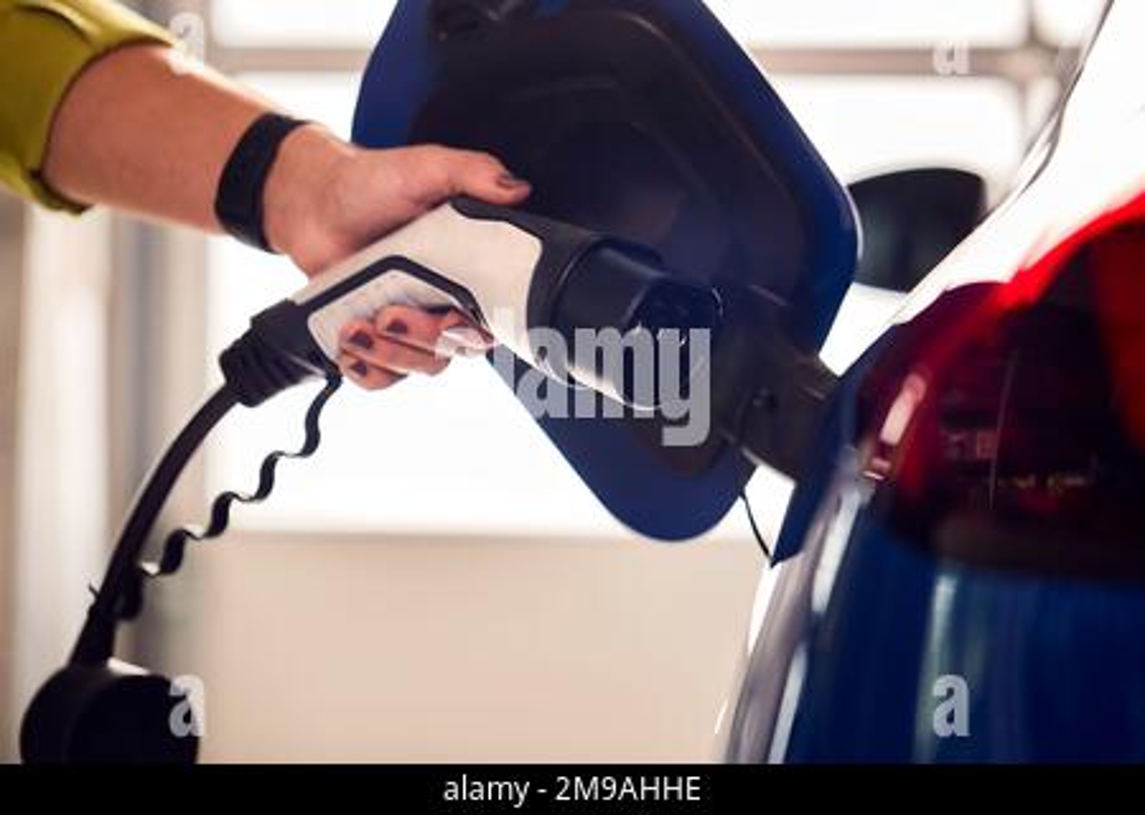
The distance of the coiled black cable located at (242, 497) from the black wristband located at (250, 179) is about 15.4 centimetres.
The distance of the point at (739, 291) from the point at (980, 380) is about 20.1 centimetres.
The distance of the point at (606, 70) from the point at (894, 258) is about 13.8 centimetres.
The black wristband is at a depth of 119.3 centimetres.
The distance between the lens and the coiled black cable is 120.7 centimetres.
